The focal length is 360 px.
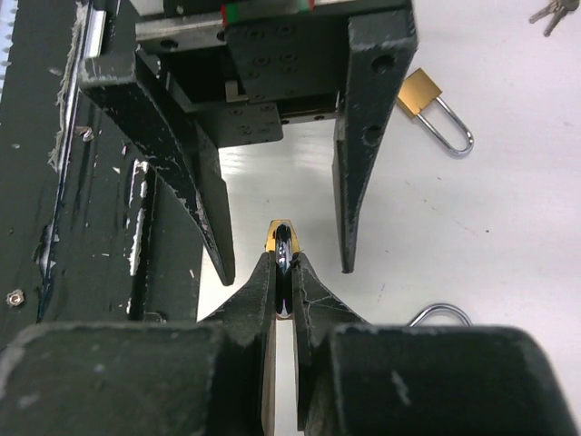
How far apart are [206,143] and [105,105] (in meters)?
0.064

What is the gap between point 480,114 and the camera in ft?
0.903

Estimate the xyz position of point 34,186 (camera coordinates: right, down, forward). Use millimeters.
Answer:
(-183, -23, 252)

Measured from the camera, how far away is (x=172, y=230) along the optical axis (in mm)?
270

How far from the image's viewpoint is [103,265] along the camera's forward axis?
248mm

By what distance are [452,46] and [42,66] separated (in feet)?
1.048

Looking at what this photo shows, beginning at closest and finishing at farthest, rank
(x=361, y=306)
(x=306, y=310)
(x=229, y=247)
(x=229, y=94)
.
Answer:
(x=306, y=310) → (x=229, y=94) → (x=229, y=247) → (x=361, y=306)

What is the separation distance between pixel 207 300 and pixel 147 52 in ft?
0.559

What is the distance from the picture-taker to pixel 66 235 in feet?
0.819

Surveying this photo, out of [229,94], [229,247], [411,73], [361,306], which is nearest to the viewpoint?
[229,94]

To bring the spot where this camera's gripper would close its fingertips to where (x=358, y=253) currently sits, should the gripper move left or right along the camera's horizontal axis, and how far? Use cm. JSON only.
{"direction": "right", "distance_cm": 5.1}

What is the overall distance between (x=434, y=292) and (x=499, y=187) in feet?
0.313

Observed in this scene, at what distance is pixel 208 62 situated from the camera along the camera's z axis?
14.4 centimetres

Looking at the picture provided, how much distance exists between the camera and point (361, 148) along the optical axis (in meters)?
0.143

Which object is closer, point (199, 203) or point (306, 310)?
point (306, 310)

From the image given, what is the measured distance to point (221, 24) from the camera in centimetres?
11.5

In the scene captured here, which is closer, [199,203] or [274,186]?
[199,203]

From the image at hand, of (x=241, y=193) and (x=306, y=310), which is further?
(x=241, y=193)

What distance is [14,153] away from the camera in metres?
0.255

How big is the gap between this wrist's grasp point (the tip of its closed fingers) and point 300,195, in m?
0.118

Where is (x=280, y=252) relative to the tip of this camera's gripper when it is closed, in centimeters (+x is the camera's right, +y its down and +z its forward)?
(-0.2, -0.4, -1.4)

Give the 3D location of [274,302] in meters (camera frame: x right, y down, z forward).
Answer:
(-0.004, 0.024, 0.101)

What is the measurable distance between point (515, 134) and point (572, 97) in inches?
2.31

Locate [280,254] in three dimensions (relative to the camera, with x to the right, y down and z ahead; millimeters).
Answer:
(-4, 14, 135)

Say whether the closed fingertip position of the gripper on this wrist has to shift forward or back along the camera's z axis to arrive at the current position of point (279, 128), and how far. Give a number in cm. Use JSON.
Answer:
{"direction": "forward", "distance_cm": 3.6}

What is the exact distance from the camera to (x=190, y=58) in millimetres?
141

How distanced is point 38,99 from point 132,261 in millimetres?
141
